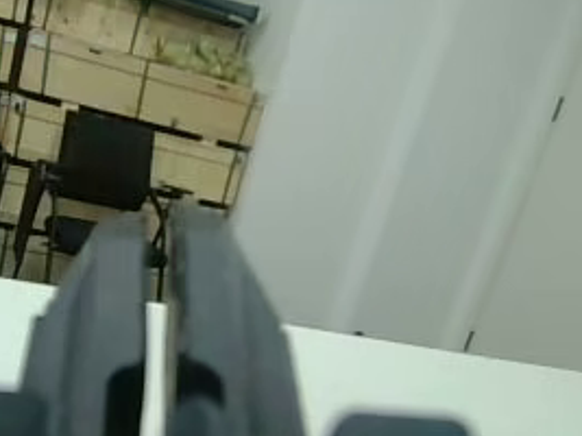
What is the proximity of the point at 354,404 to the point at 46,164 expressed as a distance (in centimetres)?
246.7

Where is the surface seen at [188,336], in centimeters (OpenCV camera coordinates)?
(-1.2, 1.5, 7.8)

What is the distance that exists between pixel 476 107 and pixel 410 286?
2.619ft

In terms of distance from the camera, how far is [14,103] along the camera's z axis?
275.1 centimetres

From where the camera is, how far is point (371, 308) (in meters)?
2.991

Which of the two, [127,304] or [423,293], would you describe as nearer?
[127,304]

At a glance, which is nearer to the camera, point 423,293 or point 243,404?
point 243,404

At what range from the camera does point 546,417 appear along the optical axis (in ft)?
2.209

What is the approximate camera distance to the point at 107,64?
283.8 cm

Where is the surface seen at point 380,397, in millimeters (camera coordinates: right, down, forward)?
(79, 160, 587)

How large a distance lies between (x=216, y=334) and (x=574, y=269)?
9.231ft

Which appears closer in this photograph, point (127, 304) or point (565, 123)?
point (127, 304)

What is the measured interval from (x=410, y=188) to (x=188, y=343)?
9.654 ft

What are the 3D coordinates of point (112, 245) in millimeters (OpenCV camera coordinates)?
(-27, 4, 95)

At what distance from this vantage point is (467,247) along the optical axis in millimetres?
3070

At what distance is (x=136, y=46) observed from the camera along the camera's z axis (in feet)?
9.572

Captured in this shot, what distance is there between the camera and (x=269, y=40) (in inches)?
115.68

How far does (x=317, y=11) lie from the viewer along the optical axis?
2778 mm

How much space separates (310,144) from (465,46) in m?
0.723

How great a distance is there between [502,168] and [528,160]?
0.336ft

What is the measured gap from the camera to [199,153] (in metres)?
2.916
